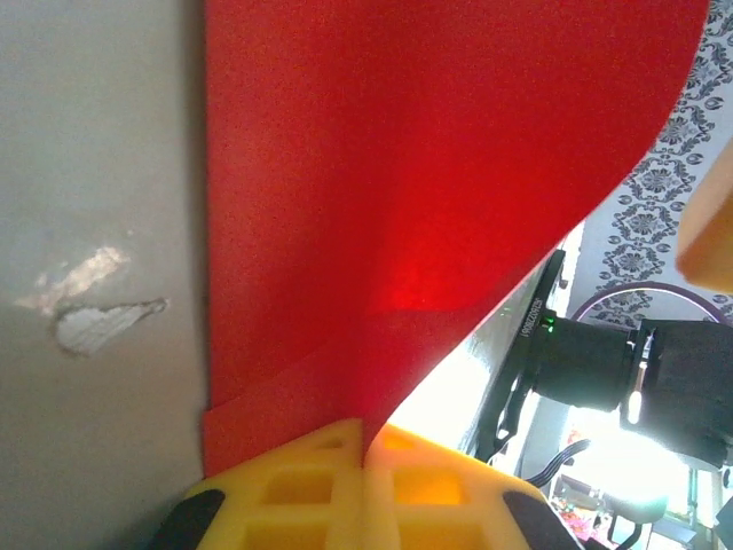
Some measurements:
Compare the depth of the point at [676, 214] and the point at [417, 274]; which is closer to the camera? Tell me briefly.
It's the point at [417, 274].
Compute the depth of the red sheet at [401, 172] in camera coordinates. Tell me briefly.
The red sheet at [401, 172] sits about 7.6 centimetres away.
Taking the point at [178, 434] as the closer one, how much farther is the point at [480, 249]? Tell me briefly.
Approximately 2.5 centimetres.
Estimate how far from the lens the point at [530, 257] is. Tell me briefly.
I'd say 8.7 centimetres.
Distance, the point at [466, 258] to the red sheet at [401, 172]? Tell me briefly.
Looks like 2.2 centimetres.
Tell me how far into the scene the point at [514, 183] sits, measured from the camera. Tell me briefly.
I'd say 8.3 centimetres.
